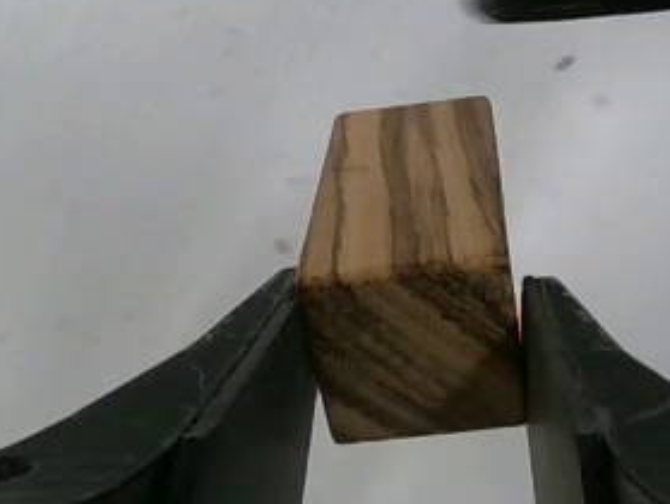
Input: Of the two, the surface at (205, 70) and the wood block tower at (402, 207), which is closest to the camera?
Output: The wood block tower at (402, 207)
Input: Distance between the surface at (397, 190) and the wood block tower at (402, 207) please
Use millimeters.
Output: 6 mm
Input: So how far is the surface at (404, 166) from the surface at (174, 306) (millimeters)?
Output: 205 mm
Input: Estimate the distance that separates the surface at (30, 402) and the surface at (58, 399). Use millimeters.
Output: 9 mm
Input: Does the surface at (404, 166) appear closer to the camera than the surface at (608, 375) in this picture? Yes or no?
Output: No
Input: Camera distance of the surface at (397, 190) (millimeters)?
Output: 146 mm
